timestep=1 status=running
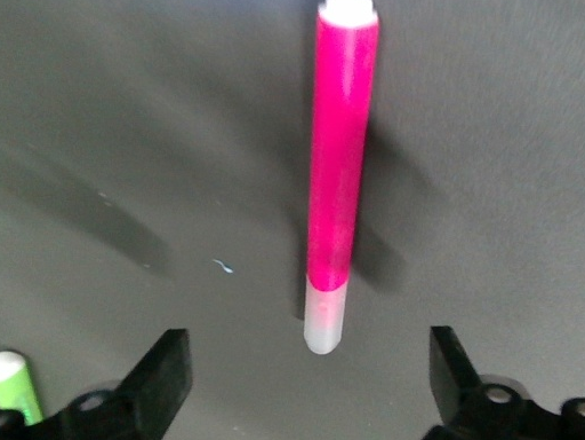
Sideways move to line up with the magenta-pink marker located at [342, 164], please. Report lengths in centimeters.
1.1 cm to the right.
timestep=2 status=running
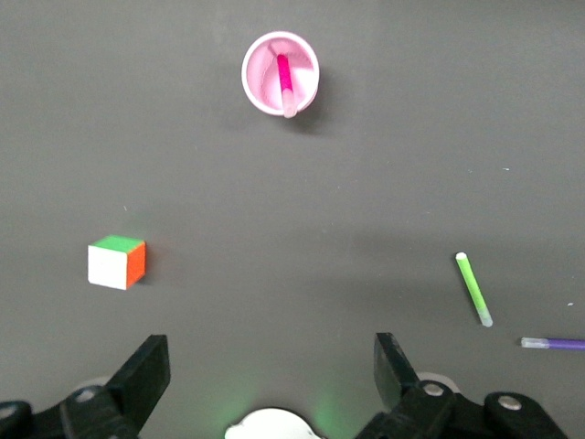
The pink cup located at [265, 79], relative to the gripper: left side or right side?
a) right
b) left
b)
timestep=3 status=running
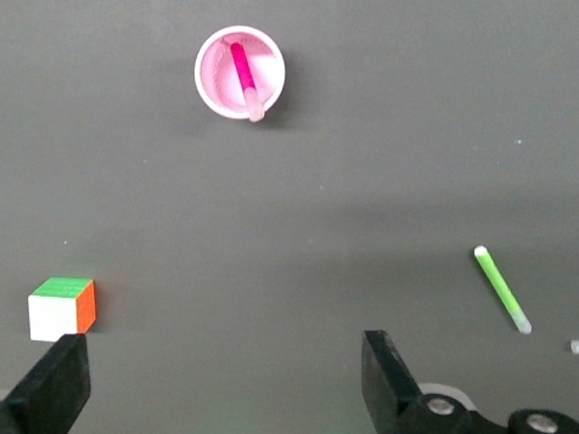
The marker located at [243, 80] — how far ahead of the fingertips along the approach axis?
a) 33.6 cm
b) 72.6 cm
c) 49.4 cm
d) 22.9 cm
a)
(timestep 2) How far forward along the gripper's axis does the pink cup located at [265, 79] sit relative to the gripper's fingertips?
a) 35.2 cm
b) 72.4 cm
a)
